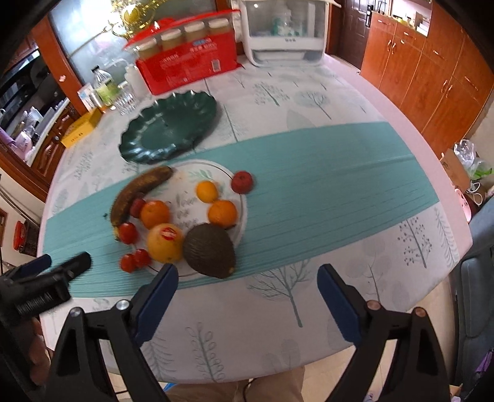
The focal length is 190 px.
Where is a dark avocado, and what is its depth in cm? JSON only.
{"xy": [210, 250], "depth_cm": 20.1}
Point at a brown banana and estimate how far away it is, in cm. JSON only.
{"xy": [137, 189], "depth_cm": 27.6}
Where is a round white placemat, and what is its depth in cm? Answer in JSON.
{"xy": [215, 170], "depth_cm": 30.6}
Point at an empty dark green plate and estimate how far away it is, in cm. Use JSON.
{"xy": [169, 126], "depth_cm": 36.3}
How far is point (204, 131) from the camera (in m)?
0.341
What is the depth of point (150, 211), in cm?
24.7
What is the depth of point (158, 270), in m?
0.246
